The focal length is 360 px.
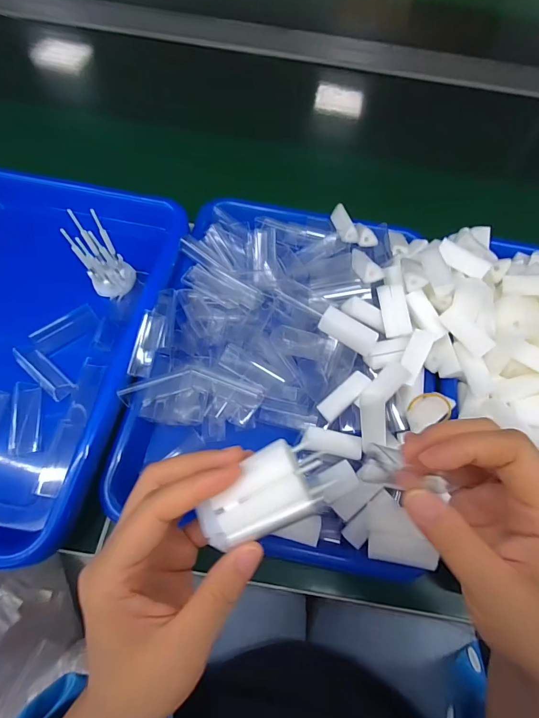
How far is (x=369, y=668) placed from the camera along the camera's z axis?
13.76 inches

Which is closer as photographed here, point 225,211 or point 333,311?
point 333,311

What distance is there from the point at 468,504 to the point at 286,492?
109 millimetres

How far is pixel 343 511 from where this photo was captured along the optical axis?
0.267m

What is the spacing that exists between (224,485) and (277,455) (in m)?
0.031

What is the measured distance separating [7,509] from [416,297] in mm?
357

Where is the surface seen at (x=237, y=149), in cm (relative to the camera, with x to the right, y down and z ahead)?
(-5.6, -36.5, 63.7)

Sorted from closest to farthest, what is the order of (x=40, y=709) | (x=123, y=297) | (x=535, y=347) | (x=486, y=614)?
(x=486, y=614), (x=40, y=709), (x=535, y=347), (x=123, y=297)

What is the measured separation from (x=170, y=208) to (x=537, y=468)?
360 mm

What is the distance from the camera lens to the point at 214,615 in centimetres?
17.2

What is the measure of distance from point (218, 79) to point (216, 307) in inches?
18.81

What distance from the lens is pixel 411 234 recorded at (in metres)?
0.384

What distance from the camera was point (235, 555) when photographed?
0.181 meters

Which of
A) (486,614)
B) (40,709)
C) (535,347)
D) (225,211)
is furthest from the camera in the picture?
(225,211)

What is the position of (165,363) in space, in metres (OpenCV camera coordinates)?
(-0.087, 0.003, 0.309)

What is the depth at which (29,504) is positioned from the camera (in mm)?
263

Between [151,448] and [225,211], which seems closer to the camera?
[151,448]

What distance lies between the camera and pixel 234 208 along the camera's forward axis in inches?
15.19

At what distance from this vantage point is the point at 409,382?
0.278 metres

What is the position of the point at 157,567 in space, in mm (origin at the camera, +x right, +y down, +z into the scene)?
(-61, 115, 200)

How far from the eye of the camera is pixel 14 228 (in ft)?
1.374

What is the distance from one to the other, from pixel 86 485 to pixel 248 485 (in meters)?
0.145

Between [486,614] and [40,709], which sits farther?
[40,709]
